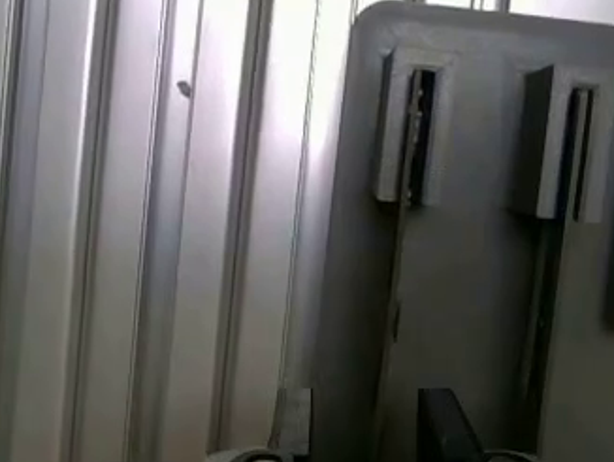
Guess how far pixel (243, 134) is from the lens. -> Close to 19.7 centimetres.
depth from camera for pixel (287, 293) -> Roughly 20.1 centimetres from the viewpoint.
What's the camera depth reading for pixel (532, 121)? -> 17.5 centimetres or so.
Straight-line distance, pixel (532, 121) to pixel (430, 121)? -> About 2.8 centimetres apart.
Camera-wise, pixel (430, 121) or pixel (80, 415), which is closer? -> That would be pixel (430, 121).
